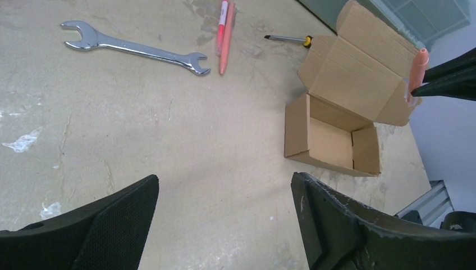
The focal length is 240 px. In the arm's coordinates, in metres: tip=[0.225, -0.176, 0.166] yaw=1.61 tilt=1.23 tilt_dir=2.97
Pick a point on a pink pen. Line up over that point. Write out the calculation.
Pink pen: pixel (222, 21)
Going straight down, the gripper lands at: (164, 196)
Gap right in the image ≈ 0.057 m
Gap up in the image ≈ 0.268 m
Image right, in the arm's axes = (cos(yaw), sin(yaw)) = (cos(1.61), sin(1.61)) = (-0.039, 0.999)
Image up, in the arm's axes = (-sin(yaw), cos(yaw)) = (-0.999, -0.039)
Move = gap right × image right + gap up × image up = 0.057 × (-0.039, 0.999) + 0.268 × (-0.999, -0.039) = (-0.270, 0.046) m
Goal = tip + move = (0.225, -0.176) + (-0.270, 0.046) = (-0.045, -0.130) m
Distance to move = √((-0.270)² + 0.046²) = 0.274 m
Lined up before the move (within 0.02 m)? 0.274 ≥ 0.02, so no
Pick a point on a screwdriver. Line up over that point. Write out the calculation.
Screwdriver: pixel (305, 40)
Going straight down, the gripper lands at: (164, 196)
Gap right in the image ≈ 0.235 m
Gap up in the image ≈ 0.307 m
Image right, in the arm's axes = (cos(yaw), sin(yaw)) = (cos(1.61), sin(1.61)) = (-0.039, 0.999)
Image up, in the arm's axes = (-sin(yaw), cos(yaw)) = (-0.999, -0.039)
Move = gap right × image right + gap up × image up = 0.235 × (-0.039, 0.999) + 0.307 × (-0.999, -0.039) = (-0.316, 0.223) m
Goal = tip + move = (0.225, -0.176) + (-0.316, 0.223) = (-0.091, 0.047) m
Distance to move = √((-0.316)² + 0.223²) = 0.387 m
Lined up before the move (within 0.02 m)? 0.387 ≥ 0.02, so no
